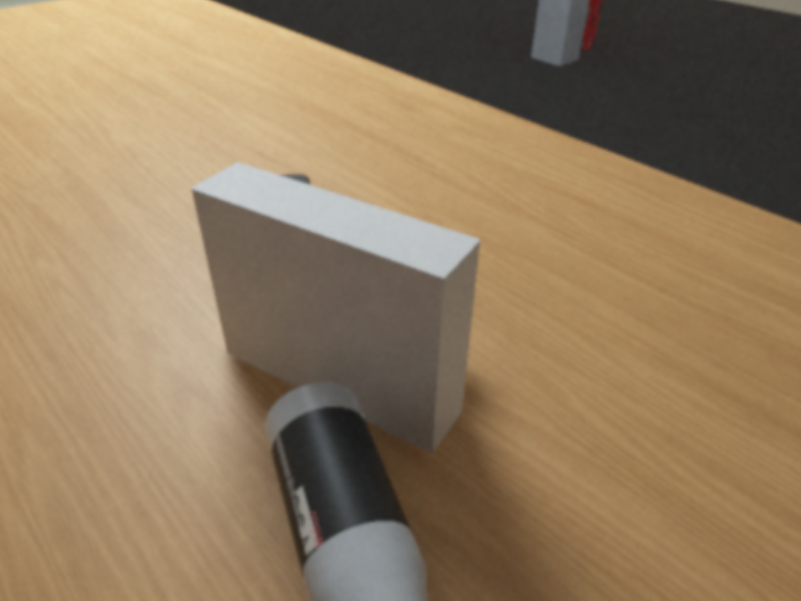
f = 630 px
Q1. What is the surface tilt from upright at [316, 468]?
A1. 70 deg.

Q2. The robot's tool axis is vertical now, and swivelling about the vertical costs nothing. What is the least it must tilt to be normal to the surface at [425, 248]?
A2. 0 deg.

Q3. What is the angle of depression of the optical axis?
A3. 38 deg.

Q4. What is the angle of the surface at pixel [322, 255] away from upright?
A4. 0 deg.

